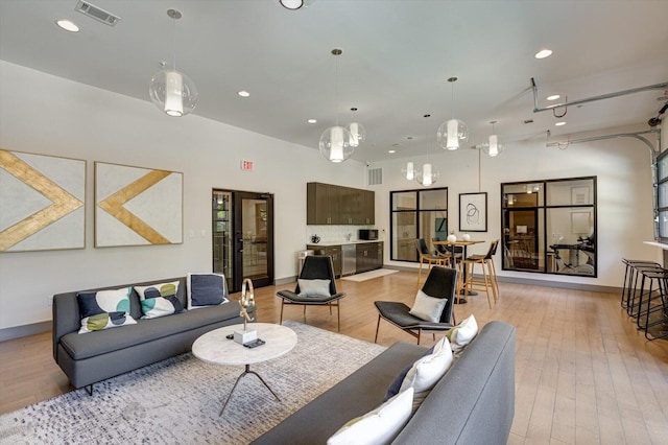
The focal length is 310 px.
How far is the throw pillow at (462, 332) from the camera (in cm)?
193.0
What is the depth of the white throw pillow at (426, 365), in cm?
145.1
